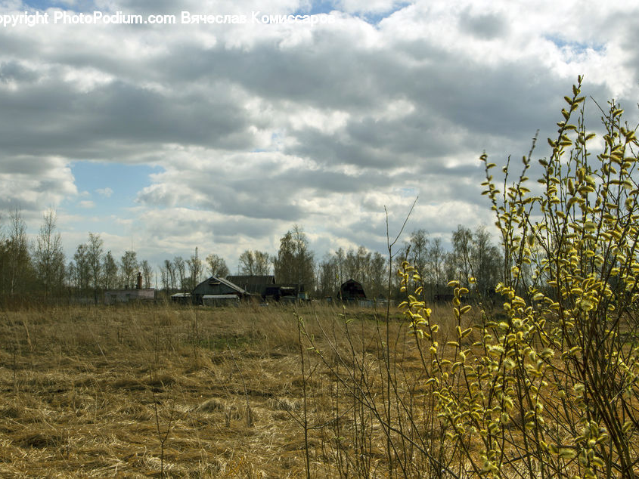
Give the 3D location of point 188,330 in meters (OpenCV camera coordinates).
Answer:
(-2.72, 1.90, 10.54)

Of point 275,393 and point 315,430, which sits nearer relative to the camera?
point 315,430

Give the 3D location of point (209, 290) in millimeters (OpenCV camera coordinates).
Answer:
(-10073, 4702, 46537)

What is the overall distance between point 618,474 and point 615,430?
6.01ft

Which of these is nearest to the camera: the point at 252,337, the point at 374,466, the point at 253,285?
the point at 374,466

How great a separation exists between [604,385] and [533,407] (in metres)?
0.24

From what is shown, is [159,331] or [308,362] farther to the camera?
[159,331]

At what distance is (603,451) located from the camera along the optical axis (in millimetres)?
1576

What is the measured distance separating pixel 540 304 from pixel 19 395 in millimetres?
5757

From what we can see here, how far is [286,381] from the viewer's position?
6242mm

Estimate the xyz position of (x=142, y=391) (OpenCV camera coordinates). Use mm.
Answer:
(-2107, 1816, 6040)

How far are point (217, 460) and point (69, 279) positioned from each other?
55.3 metres

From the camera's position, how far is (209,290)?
153 feet

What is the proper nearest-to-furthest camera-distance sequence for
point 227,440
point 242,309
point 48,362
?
point 227,440 → point 48,362 → point 242,309

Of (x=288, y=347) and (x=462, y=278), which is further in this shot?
(x=288, y=347)

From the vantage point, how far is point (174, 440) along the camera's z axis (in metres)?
4.28

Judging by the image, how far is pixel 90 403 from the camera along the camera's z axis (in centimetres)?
545

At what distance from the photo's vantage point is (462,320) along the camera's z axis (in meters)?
8.05

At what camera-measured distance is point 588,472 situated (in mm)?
1509

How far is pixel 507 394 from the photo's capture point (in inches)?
77.1

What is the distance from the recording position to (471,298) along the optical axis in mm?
3061

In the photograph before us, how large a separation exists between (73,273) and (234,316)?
53270 mm

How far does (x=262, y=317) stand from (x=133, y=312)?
361 centimetres
